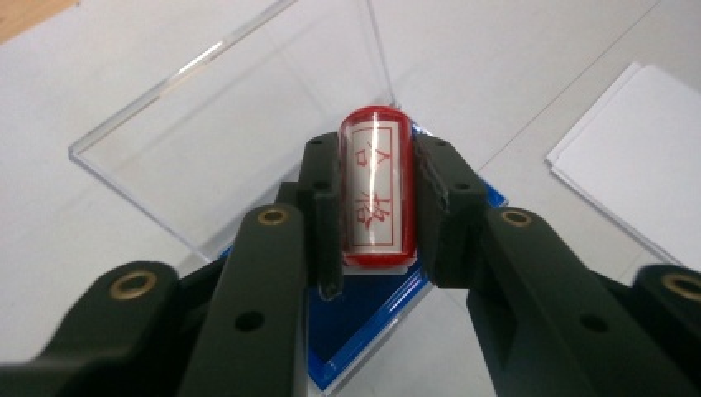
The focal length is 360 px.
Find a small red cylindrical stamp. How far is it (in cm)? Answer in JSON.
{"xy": [376, 151], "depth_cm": 10.4}
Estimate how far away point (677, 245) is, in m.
0.192
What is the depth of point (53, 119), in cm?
23.4
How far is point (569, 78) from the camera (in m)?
0.234
